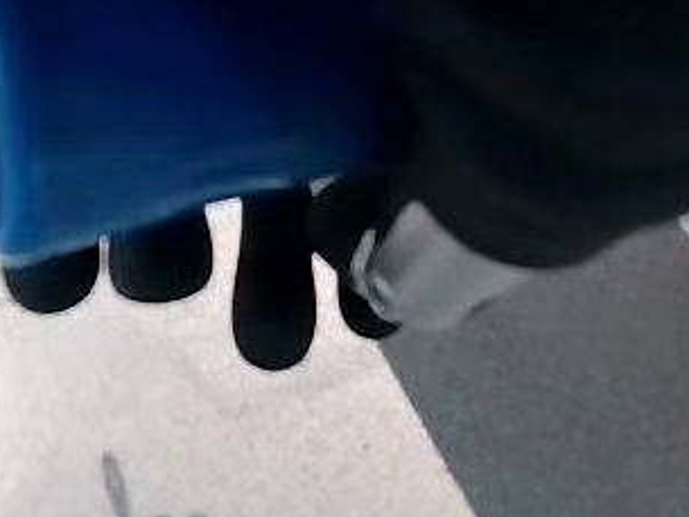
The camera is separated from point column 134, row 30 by 7.7 centimeters.
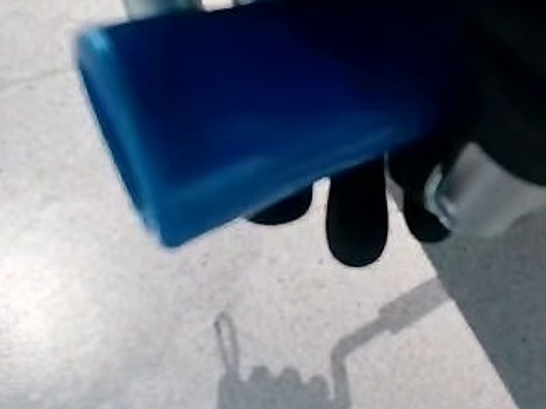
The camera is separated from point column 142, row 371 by 33.3 centimeters.
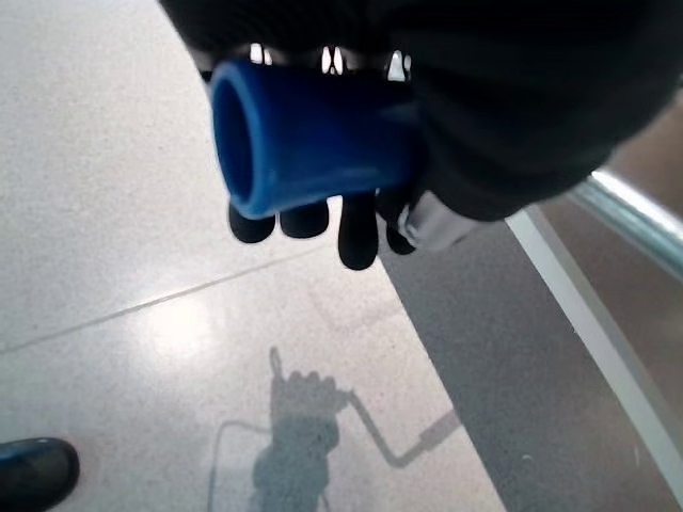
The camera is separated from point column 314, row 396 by 40.1 centimeters.
